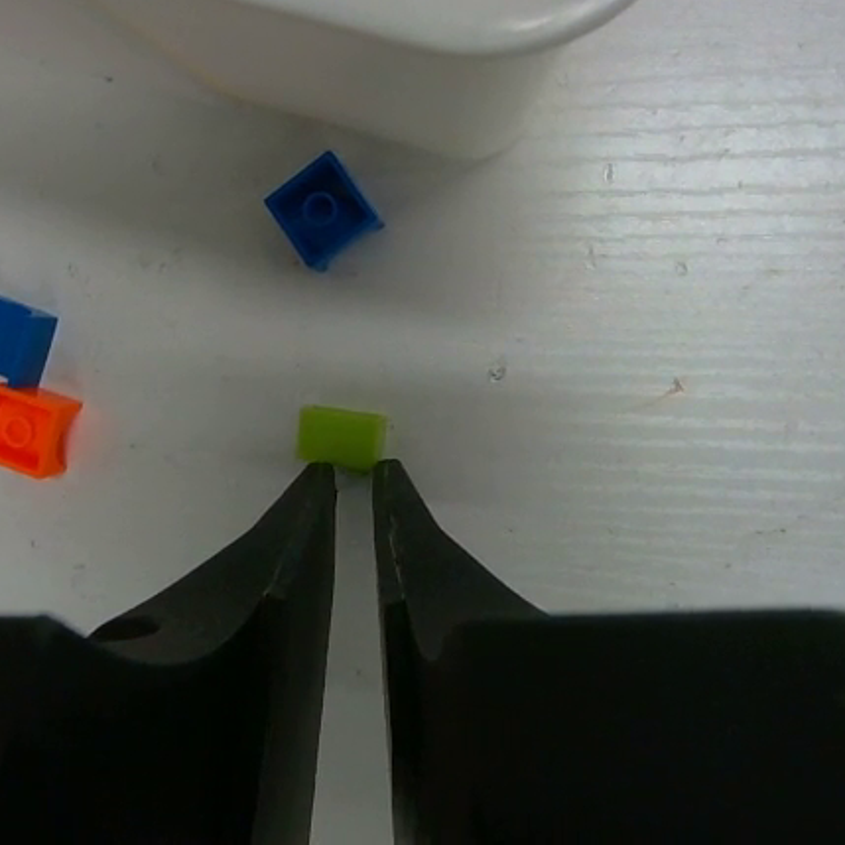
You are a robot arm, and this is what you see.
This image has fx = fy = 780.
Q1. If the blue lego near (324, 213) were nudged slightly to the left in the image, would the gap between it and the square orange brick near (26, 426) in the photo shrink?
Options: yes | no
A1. yes

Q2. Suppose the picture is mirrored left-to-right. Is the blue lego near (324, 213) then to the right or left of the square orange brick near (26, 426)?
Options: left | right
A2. left

